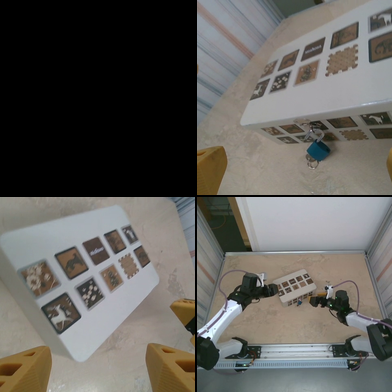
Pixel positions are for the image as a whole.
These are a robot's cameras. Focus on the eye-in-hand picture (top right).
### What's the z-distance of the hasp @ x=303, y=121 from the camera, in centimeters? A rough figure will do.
Approximately 18 cm.

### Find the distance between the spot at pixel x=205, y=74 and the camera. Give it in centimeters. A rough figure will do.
Approximately 70 cm.

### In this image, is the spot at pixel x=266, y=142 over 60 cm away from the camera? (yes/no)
No.

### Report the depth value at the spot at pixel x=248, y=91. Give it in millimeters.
Approximately 534 mm.

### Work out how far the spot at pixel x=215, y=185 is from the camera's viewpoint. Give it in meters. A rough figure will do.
Approximately 0.09 m.

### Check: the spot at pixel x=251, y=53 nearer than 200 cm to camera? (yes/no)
Yes.

